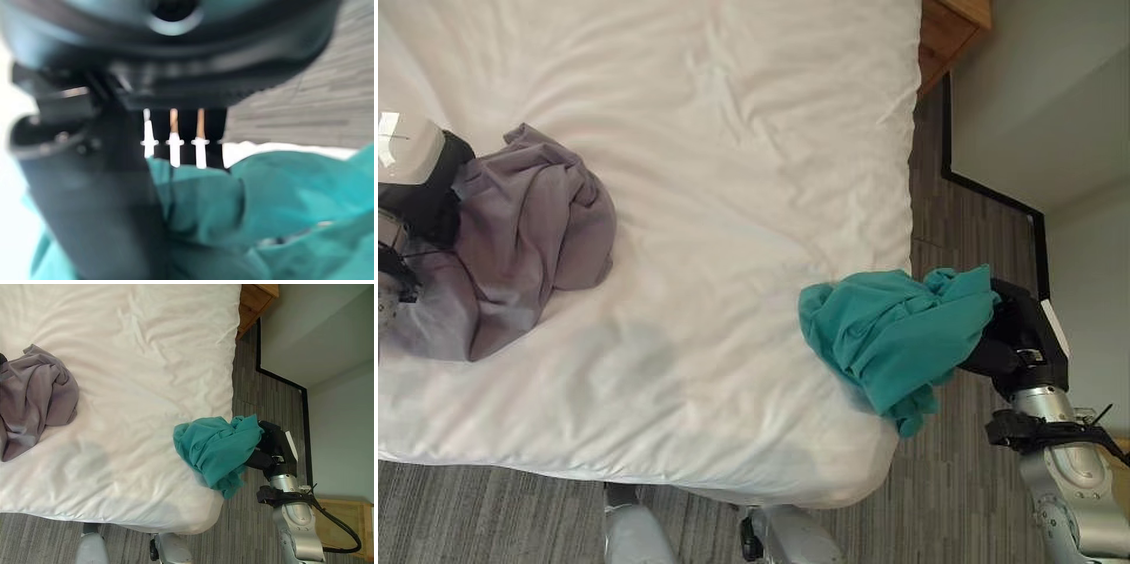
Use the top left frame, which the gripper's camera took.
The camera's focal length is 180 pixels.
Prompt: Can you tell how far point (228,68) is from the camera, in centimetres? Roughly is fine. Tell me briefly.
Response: Point (228,68) is at a depth of 6 cm.

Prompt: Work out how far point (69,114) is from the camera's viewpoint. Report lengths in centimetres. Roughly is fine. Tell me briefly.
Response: In this image, the depth of point (69,114) is roughly 6 cm.

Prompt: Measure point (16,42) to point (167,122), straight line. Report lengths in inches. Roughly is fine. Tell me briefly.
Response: Straight-line distance, point (16,42) to point (167,122): 4 in.

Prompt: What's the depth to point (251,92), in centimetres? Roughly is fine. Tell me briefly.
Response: The z-distance from the camera to point (251,92) is 8 cm.

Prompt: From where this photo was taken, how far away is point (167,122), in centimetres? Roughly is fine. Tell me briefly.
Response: The estimated depth of point (167,122) from the camera is 13 cm.

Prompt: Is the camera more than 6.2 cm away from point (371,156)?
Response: yes

